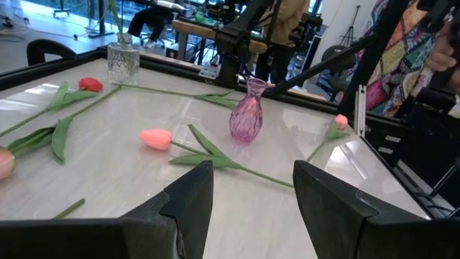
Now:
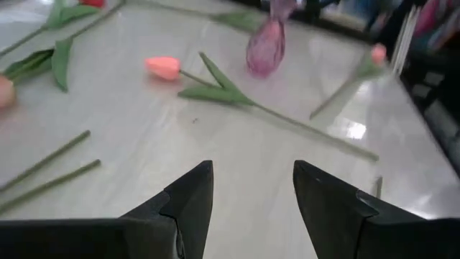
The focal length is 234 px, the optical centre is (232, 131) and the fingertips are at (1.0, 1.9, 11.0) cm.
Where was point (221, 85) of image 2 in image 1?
[209, 152]
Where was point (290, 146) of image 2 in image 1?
[278, 203]
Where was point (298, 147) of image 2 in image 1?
[286, 204]
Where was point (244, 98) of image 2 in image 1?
[231, 163]
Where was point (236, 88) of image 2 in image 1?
[224, 154]
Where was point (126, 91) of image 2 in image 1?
[120, 161]
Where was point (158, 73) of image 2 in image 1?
[151, 143]
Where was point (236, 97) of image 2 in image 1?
[224, 162]
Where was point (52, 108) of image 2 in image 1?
[49, 179]
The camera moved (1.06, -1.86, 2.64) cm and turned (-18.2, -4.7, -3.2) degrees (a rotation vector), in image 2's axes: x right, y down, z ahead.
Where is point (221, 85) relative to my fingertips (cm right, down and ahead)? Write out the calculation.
Same point in image 1: (209, 152)
Lens distortion: small
Without the rotation = (209, 152) rotated by (18.2, 4.7, 3.2) degrees = (229, 76)
Shift in y = 76 - 85 = -9 px, too small to triangulate
Depth by eye ≈ 31.4 cm
Right of the camera = (x - centre x) · depth / focal length = (221 - 232) · 31.4 / 234 = -1.5 cm
Down from the camera = (y - centre y) · depth / focal length = (85 - 131) · 31.4 / 234 = -6.2 cm
Offset = (right, down, depth) - fingertips = (-1.5, -6.2, 31.4) - (1.0, 1.9, 11.0) = (-2.5, -8.1, 20.4) cm
Would closing now pinch that exact spot? no
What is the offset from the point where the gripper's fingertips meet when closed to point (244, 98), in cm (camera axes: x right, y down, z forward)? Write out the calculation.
Same point in image 1: (231, 163)
Lens distortion: small
Without the rotation = (231, 163) rotated by (18.2, 4.7, 3.2) degrees = (251, 88)
Shift in y = 88 - 98 = -10 px
Pixels from centre = 88 - 131 = -43 px
Depth = (focal length · move down - pixels from centre · move ahead) / shift = (234 · (-1.86) - (-43) · 2.64) / (-10) = (-435.24 - (-113.52)) / (-10) = -321.72 / (-10) = 32.2 cm
Right of the camera = (x - centre x) · depth / focal length = (244 - 232) · 32.2 / 234 = 1.7 cm
Down from the camera = (y - centre y) · depth / focal length = (98 - 131) · 32.2 / 234 = -4.5 cm
Offset = (right, down, depth) - fingertips = (1.7, -4.5, 32.2) - (1.0, 1.9, 11.0) = (0.7, -6.4, 21.2) cm
Would closing now pinch that exact spot? no
